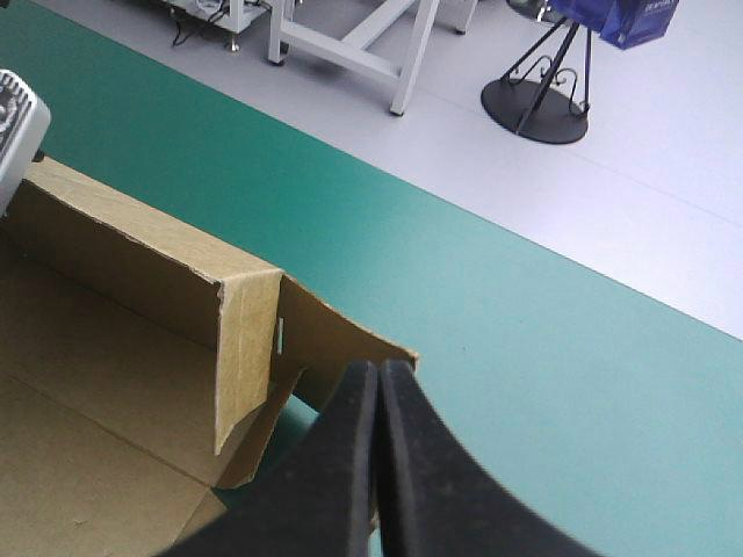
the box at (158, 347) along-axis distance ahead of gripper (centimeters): 35.3
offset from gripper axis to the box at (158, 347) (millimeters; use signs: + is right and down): (-194, 192)
